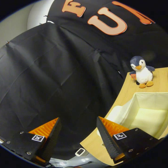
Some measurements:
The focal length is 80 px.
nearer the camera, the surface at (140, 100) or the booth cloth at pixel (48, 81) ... surface at (140, 100)
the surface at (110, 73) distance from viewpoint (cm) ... 90
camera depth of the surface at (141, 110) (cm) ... 30
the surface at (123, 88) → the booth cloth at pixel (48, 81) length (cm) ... 66
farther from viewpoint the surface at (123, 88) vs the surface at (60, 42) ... surface at (60, 42)
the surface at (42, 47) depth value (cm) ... 66
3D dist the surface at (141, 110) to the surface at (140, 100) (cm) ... 10
